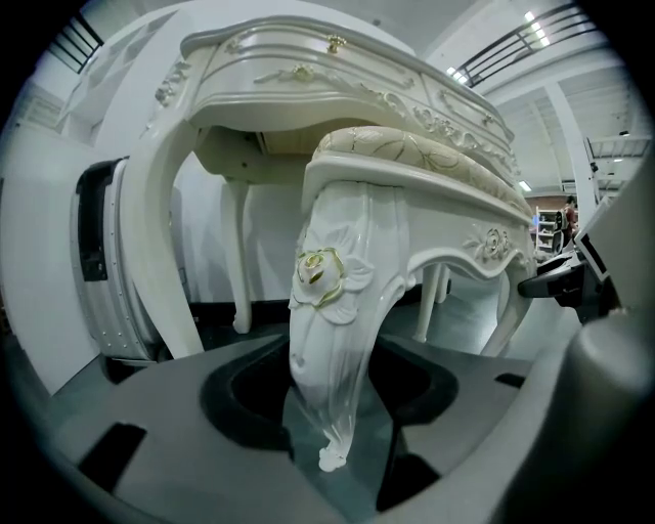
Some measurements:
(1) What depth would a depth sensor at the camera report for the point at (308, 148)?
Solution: 39.4 cm
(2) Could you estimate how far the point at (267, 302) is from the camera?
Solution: 58.4 cm
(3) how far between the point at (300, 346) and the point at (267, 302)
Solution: 58.4 cm
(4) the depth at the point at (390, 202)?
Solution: 6.9 cm
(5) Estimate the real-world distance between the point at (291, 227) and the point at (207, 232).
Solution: 33.3 cm
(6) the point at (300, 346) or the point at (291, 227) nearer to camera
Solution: The point at (300, 346)
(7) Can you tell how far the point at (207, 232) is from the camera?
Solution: 50.2 cm
